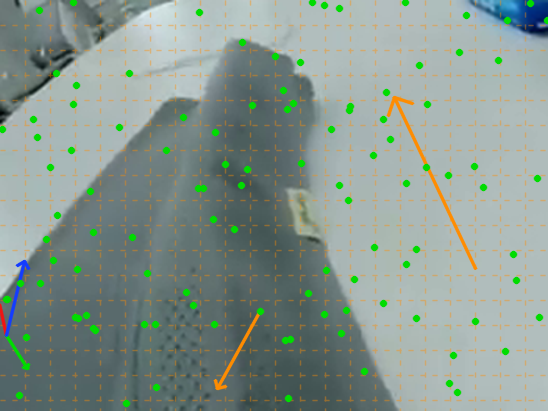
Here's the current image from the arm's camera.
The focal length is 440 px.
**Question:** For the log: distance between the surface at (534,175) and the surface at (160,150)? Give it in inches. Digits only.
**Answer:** 11.5

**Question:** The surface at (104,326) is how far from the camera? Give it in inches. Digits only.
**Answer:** 8.9

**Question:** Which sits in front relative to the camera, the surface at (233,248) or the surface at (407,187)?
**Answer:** surface at (233,248)

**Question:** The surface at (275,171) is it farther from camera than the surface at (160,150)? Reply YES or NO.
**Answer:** NO

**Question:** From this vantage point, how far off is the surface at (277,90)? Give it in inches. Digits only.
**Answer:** 13.0

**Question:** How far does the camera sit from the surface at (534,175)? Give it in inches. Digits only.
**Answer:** 8.4

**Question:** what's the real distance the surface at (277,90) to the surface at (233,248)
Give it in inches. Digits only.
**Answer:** 6.5

